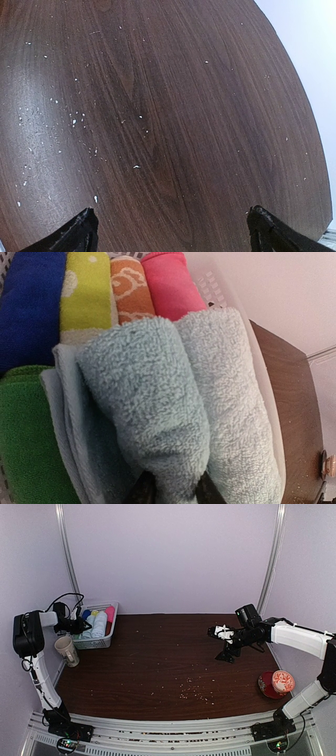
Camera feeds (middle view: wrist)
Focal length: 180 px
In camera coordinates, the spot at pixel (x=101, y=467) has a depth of 0.083 m.
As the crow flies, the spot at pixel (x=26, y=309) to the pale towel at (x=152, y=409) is 0.108 m.
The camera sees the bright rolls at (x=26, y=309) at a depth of 0.084 m.
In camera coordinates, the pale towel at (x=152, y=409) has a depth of 0.077 m.
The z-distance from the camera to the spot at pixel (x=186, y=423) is 0.080 m.
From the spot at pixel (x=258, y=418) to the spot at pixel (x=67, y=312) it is 0.154 m.
